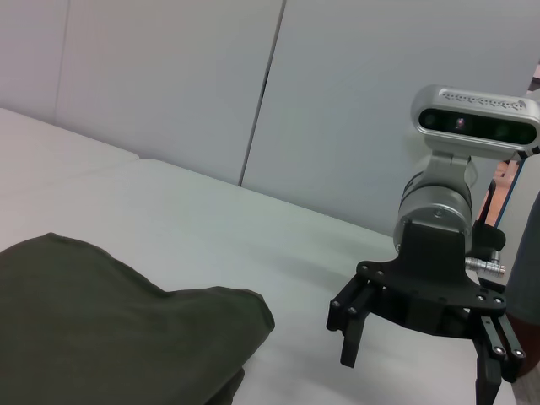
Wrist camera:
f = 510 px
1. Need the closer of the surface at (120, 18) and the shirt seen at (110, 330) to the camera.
The shirt seen at (110, 330), by the look of it.
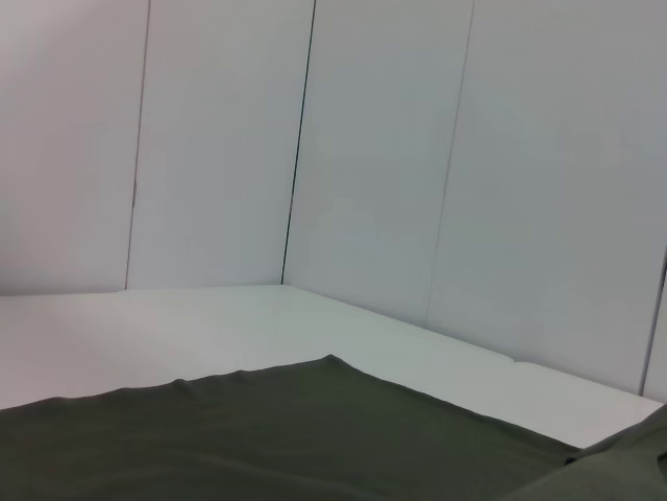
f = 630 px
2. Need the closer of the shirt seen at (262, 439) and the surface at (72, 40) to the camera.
The shirt seen at (262, 439), by the look of it.
